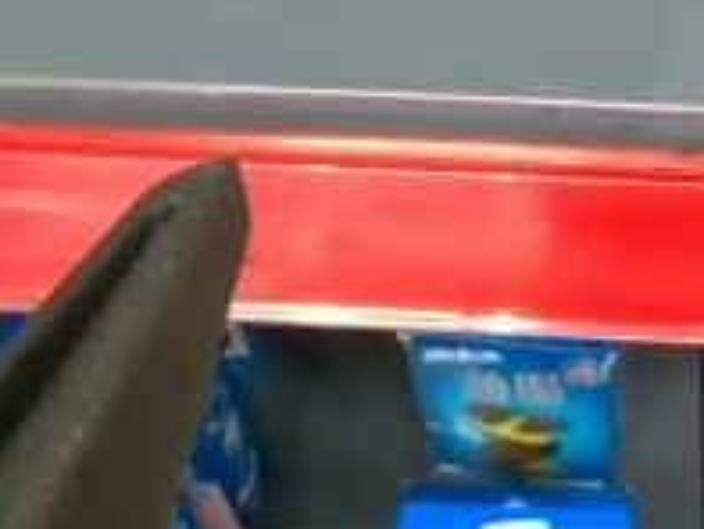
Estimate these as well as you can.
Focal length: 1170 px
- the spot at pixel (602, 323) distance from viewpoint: 24.4 centimeters.
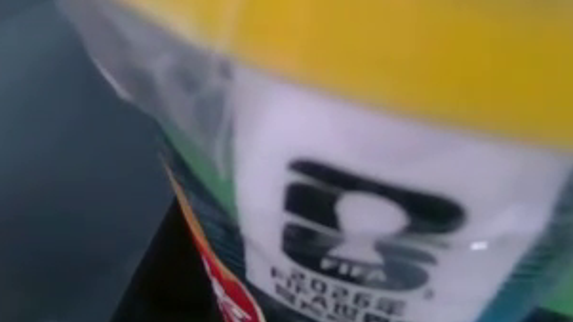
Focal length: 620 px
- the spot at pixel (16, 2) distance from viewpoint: 31.7 centimeters.
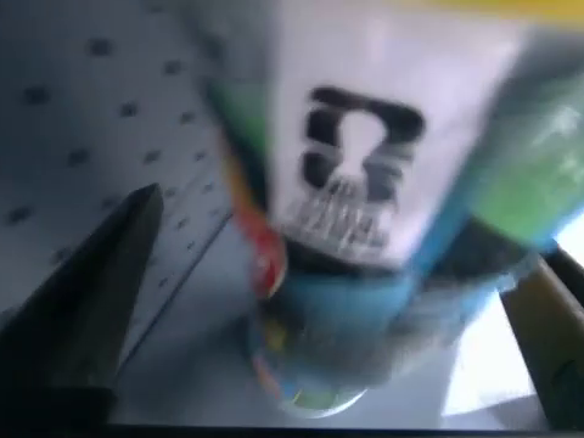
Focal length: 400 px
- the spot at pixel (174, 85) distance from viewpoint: 15.1 centimeters.
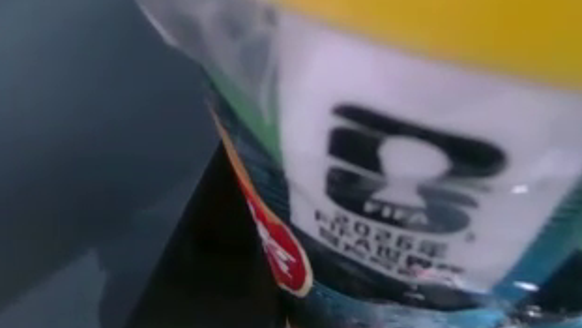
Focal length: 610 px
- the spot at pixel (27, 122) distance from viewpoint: 27.8 centimeters.
